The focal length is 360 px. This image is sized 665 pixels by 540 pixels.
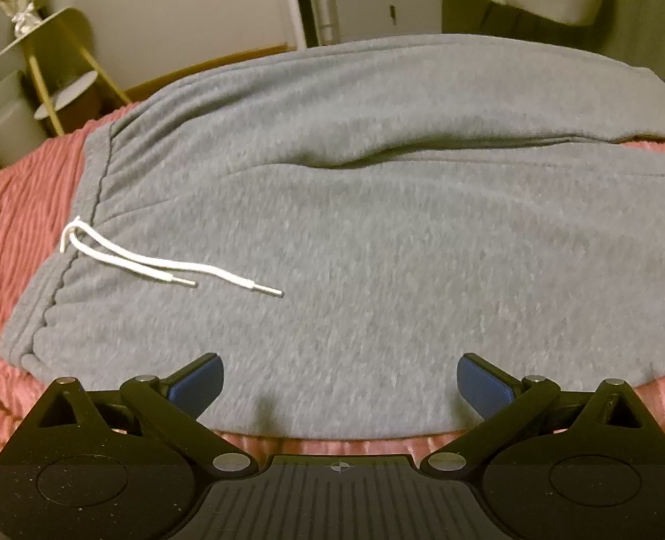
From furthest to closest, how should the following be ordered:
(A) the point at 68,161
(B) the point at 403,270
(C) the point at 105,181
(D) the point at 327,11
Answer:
(D) the point at 327,11 → (A) the point at 68,161 → (C) the point at 105,181 → (B) the point at 403,270

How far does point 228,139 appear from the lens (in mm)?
344

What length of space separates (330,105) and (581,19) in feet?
4.106

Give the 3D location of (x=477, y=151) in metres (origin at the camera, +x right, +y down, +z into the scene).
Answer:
(0.135, -0.112, 0.310)

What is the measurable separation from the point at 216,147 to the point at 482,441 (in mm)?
348

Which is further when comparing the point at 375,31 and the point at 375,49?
the point at 375,31

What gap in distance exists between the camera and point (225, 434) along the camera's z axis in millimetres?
207

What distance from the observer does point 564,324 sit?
8.23 inches

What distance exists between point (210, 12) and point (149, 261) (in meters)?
1.630

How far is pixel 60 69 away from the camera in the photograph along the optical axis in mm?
1243

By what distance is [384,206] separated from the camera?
0.904 ft

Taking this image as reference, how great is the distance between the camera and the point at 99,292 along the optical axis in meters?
0.267

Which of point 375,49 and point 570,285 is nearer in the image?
point 570,285

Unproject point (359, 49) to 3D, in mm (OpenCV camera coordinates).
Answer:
(35, -292, 419)

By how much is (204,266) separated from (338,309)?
112 millimetres

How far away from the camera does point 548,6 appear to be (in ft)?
2.751

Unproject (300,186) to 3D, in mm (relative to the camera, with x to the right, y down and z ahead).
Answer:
(-25, -66, 284)

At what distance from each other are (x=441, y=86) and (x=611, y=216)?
0.238 meters

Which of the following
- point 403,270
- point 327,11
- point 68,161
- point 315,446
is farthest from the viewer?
point 327,11

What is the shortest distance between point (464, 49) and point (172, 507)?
1.788 feet

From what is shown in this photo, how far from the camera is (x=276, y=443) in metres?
0.201

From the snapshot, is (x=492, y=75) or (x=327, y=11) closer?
(x=492, y=75)

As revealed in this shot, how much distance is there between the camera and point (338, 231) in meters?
0.272
